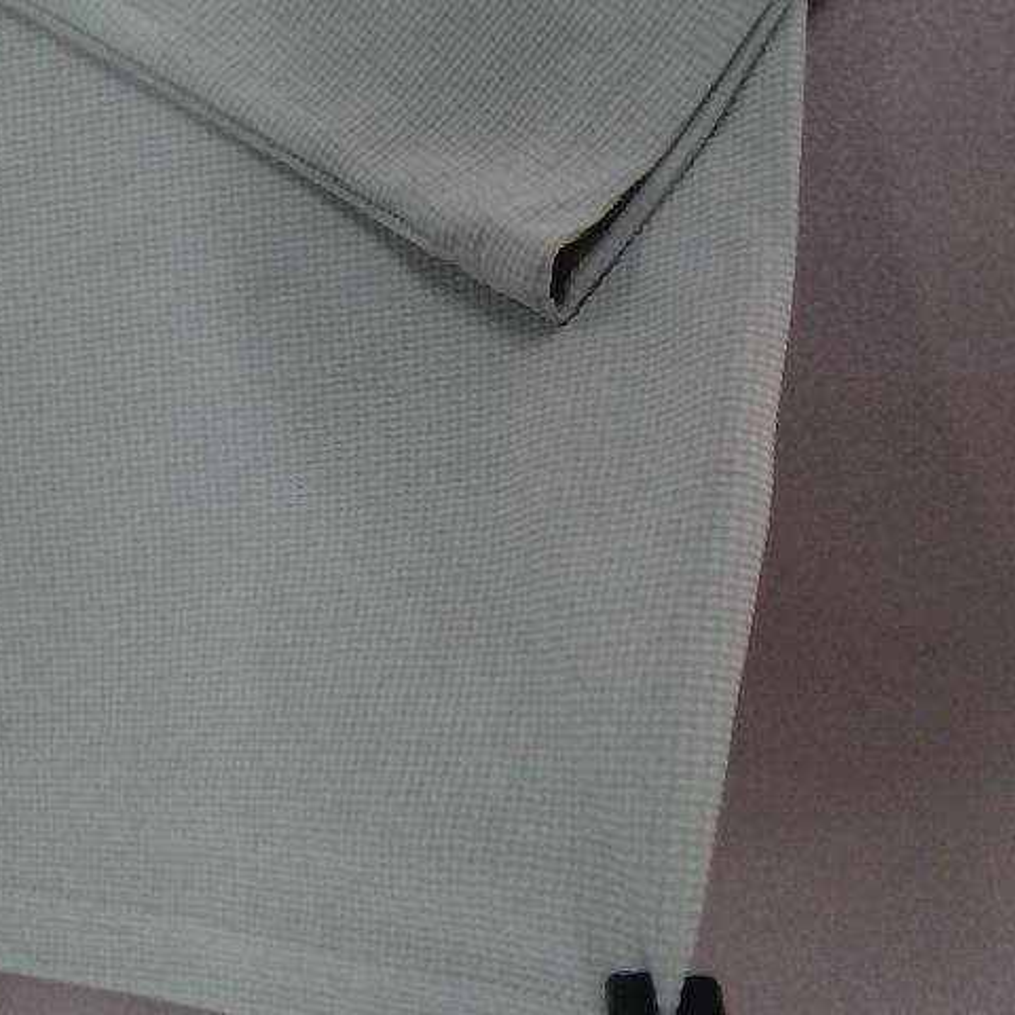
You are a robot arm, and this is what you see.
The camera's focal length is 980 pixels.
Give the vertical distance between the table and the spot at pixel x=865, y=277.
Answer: Its height is 0.0 in.
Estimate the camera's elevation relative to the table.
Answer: It's 8.8 in up.
